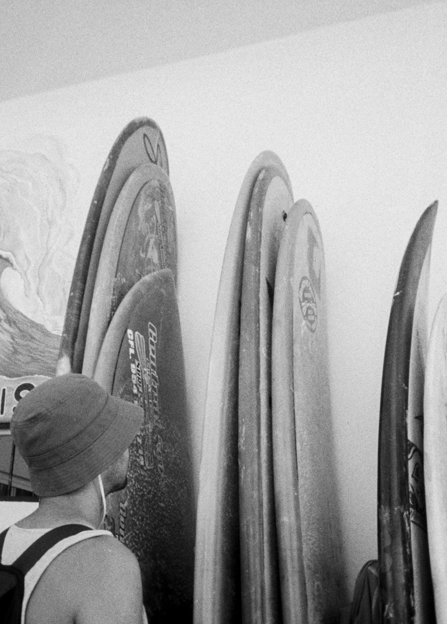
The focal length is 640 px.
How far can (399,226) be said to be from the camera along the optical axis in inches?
66.6

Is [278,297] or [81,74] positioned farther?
[81,74]

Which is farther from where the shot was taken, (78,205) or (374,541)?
(78,205)

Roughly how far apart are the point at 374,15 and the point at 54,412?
1.62 meters

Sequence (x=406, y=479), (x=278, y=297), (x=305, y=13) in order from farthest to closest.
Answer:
(x=305, y=13) → (x=278, y=297) → (x=406, y=479)

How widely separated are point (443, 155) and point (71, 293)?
1062 millimetres

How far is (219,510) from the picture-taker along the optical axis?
1.06 m

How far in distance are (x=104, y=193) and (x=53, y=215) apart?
0.70m

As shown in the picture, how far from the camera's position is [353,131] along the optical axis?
1834 millimetres

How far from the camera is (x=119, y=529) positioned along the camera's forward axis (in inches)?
48.5

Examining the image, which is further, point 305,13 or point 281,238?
point 305,13

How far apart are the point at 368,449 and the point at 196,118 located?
3.79ft

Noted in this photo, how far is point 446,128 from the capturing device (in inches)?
68.3

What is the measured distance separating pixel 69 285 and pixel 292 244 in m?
0.90

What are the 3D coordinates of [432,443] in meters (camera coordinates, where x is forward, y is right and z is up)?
(1.00, 0.32, -0.20)

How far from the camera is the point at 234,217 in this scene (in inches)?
50.6

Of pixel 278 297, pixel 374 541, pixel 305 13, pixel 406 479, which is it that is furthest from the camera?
pixel 305 13

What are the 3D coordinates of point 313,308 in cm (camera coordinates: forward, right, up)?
(142, 20, 1)

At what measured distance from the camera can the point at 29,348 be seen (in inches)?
73.2

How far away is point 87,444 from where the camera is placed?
2.83 ft

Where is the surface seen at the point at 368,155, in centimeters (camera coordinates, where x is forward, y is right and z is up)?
(179, 41, 44)

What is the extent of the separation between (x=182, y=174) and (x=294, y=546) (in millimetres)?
1283

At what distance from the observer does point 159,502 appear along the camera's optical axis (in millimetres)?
1396
